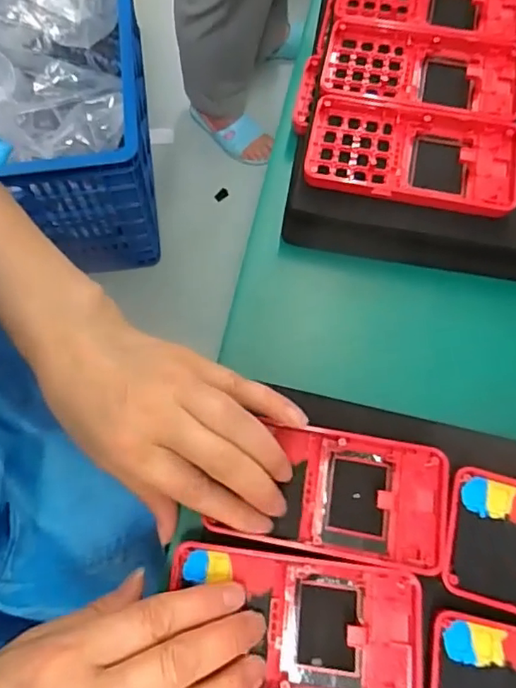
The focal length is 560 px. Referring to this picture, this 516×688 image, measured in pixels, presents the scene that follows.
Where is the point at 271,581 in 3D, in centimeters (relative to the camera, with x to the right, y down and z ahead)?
(0.6, 11.7, 29.8)

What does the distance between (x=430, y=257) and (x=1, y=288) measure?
0.26m

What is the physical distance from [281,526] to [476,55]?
318 millimetres

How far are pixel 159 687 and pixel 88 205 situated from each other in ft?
2.58

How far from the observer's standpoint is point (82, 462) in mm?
371

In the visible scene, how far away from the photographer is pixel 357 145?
348 mm

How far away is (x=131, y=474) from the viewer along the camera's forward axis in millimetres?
285

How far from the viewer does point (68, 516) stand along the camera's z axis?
1.189 feet

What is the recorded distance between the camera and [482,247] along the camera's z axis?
346mm

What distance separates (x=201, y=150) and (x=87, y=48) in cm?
31.9

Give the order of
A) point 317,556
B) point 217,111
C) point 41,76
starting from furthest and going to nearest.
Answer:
point 217,111, point 41,76, point 317,556

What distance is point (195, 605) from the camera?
0.895ft

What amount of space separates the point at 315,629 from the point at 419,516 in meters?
0.08

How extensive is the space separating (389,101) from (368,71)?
0.03m

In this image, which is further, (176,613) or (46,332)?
(46,332)

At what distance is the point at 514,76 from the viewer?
0.36 meters

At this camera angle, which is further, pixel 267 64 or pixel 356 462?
pixel 267 64

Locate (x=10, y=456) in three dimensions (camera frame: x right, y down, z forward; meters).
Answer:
(-0.160, 0.071, 0.362)

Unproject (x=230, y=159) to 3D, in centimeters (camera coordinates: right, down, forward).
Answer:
(-6.3, -41.6, 122.0)

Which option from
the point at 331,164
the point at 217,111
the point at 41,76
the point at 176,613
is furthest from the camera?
the point at 217,111

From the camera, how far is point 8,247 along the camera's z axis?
31.7 cm

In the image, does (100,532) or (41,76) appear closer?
(100,532)

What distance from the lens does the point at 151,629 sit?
10.27 inches
